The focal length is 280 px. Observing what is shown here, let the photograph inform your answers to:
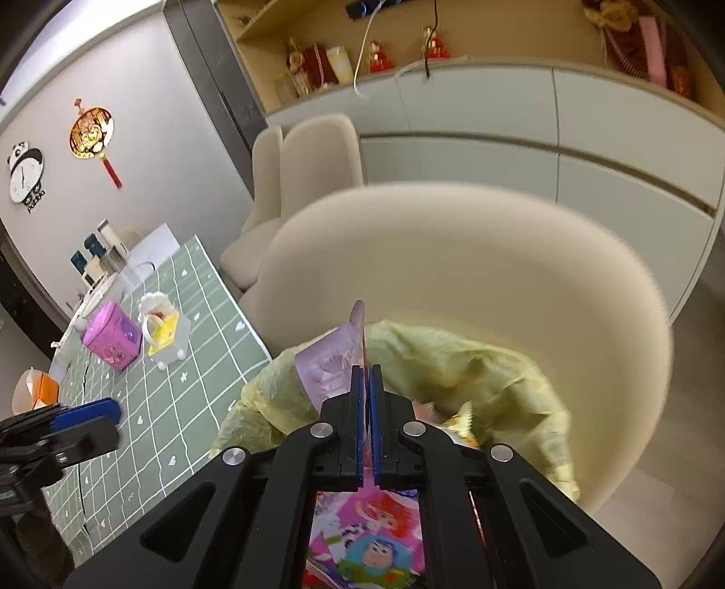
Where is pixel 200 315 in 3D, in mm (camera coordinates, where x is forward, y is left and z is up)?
(359, 236, -16)

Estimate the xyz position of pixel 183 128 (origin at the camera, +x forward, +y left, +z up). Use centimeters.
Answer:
(141.9, 130.1, 126.9)

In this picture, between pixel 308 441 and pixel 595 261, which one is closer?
pixel 308 441

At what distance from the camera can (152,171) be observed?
4.636 ft

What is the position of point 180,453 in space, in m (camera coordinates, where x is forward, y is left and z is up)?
(0.209, 0.185, -0.150)

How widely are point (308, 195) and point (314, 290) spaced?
71.9cm

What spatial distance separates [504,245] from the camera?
0.142m

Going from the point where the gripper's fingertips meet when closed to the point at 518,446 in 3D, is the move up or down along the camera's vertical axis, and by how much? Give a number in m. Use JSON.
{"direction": "down", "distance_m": 0.044}

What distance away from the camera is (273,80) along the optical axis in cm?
100.2

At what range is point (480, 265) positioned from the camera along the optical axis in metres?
0.155

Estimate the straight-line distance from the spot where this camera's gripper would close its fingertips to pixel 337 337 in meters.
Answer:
0.032

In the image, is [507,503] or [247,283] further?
[247,283]

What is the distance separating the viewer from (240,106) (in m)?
1.177

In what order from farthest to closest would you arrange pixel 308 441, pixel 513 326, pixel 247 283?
pixel 247 283 > pixel 513 326 > pixel 308 441

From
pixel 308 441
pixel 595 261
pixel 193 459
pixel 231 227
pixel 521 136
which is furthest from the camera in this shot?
pixel 231 227

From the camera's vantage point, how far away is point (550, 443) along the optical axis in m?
0.107

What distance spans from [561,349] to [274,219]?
139.8 cm

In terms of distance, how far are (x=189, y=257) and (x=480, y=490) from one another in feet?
2.152

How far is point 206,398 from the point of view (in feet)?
0.821

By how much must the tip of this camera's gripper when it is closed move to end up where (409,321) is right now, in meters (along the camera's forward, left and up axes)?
(0.073, -0.033, 0.024)

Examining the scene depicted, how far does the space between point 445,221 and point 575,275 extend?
8.4cm

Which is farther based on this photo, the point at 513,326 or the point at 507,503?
the point at 513,326

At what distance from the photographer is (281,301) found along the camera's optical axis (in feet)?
0.813

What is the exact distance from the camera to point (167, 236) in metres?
0.789

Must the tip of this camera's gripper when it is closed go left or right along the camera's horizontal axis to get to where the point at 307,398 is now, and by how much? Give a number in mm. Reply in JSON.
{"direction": "left", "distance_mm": 43}

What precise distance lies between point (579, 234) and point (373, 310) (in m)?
0.153

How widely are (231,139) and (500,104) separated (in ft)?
5.768
